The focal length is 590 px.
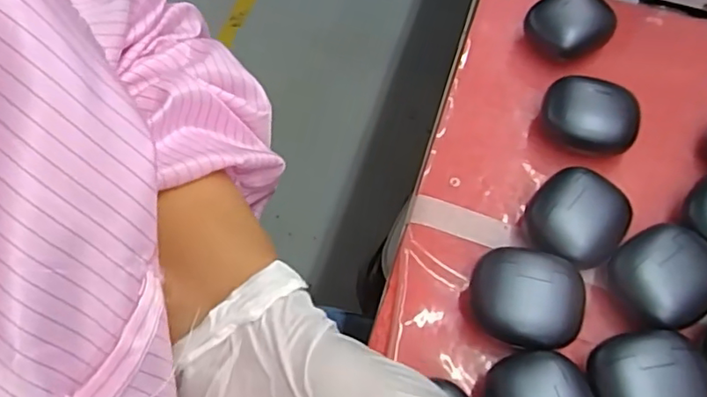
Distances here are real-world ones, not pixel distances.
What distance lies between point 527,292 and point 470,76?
0.169 m

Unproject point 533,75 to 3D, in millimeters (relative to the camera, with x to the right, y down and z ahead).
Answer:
(122, -84, 398)

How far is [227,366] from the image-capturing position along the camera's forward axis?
18.2 cm

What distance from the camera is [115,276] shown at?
0.156 metres

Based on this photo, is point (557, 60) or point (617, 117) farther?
point (557, 60)

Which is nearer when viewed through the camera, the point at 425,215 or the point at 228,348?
the point at 228,348

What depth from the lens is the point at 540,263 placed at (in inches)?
11.71

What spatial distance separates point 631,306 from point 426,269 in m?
0.109

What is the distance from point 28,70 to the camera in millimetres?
141

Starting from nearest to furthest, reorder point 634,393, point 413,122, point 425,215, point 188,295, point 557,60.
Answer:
point 188,295 < point 634,393 < point 425,215 < point 557,60 < point 413,122

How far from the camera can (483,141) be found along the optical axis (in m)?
0.369

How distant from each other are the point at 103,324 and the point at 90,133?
5.1 cm

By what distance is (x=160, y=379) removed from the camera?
171 mm

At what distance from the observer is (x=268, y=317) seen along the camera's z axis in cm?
18.5

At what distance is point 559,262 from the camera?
0.997 feet

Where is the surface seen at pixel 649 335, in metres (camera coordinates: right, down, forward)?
(0.145, 0.068, 0.288)

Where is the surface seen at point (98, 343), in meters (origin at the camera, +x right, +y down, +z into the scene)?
(-0.069, 0.039, 0.159)

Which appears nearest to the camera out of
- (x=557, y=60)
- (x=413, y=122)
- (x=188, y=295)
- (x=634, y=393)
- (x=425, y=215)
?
(x=188, y=295)

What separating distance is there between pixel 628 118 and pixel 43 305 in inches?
12.80

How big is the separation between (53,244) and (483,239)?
245 mm

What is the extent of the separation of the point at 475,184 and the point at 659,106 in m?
0.141

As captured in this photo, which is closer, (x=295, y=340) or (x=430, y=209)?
(x=295, y=340)

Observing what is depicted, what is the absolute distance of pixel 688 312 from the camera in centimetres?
29.5
